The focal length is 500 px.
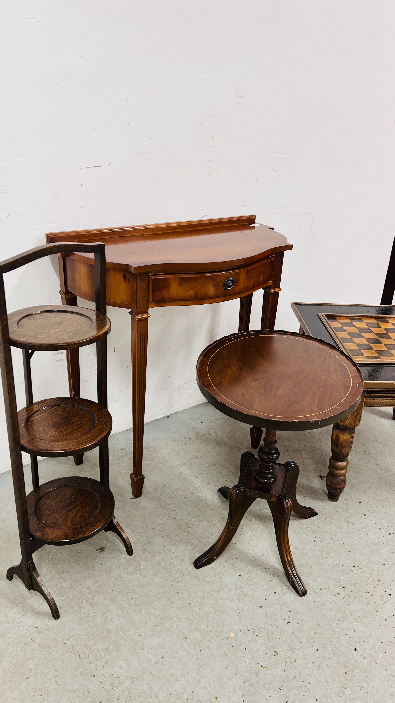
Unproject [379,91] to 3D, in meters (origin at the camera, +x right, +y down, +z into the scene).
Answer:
(1.07, -1.52, 2.90)

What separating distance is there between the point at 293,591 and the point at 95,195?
5.49 feet

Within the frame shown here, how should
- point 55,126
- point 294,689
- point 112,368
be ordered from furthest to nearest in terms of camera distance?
point 112,368
point 55,126
point 294,689

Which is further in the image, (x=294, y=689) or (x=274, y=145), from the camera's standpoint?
(x=274, y=145)

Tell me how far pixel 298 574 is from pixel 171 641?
0.50 meters

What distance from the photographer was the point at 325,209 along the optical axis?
9.83 ft

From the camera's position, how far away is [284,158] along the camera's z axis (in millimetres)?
2660

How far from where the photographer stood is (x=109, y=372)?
7.81 feet

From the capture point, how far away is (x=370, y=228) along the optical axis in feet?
10.8

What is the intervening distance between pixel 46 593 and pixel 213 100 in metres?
2.11

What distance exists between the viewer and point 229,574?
176 centimetres

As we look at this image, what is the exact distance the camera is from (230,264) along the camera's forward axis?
1.85m

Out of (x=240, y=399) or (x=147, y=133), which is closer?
(x=240, y=399)

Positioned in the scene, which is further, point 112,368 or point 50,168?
point 112,368

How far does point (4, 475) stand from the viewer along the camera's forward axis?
7.13ft

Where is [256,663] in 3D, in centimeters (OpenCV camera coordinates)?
(17, 93, 147)

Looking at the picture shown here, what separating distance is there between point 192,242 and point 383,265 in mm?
1930

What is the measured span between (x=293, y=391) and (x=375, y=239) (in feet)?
7.16

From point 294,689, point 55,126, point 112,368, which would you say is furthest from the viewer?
point 112,368

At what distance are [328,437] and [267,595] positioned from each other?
1089 mm

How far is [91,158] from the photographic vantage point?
1.96m

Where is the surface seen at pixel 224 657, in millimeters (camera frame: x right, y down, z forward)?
(82, 916, 1484)

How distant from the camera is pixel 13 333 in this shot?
1.41m
